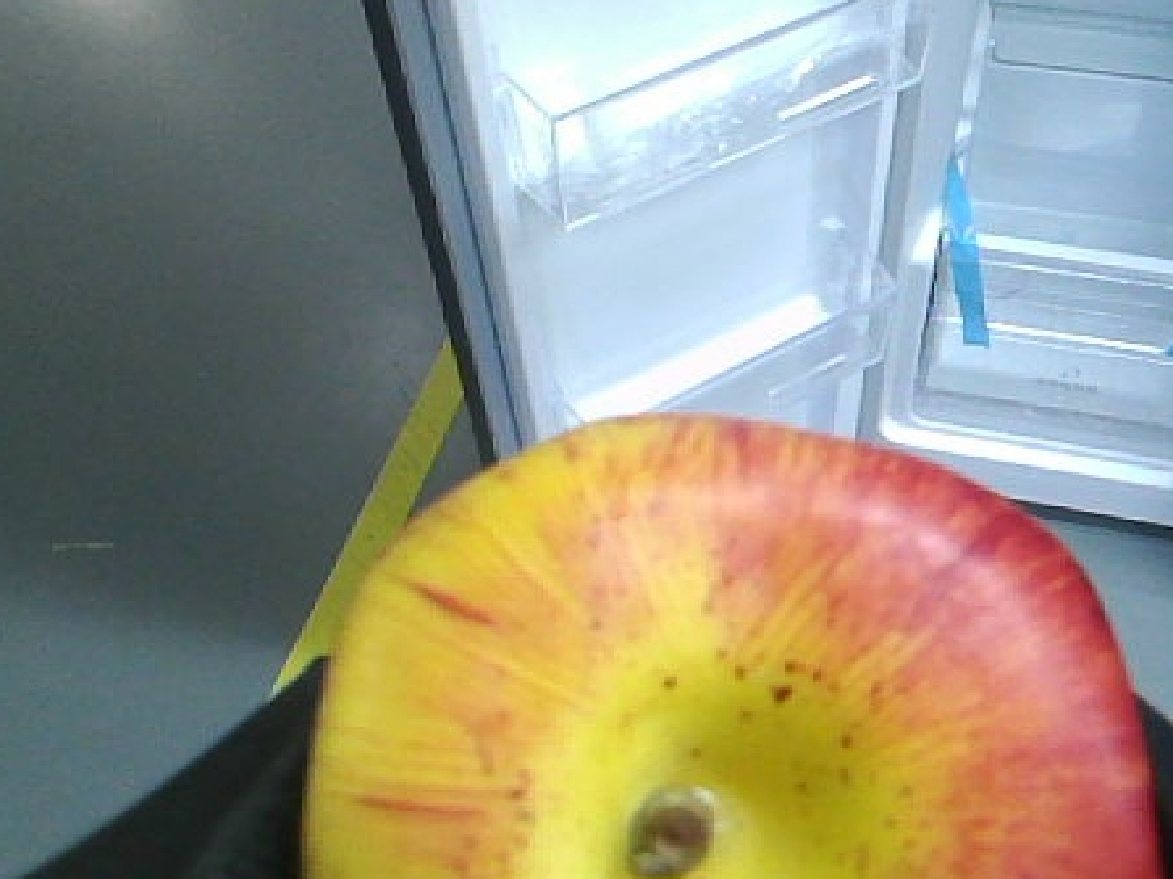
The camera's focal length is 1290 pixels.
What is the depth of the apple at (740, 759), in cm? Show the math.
Real size ~ 5.8 cm
Edge pixels: (313, 759), (1145, 759)
Size in the image = 1145 - 313 = 832 px
Distance from the camera = focal length * real size / size in the image = 1290 * 5.8 / 832 = 9.0 cm
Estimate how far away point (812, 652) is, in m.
0.093
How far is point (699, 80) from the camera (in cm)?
73.6
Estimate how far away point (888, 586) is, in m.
0.094
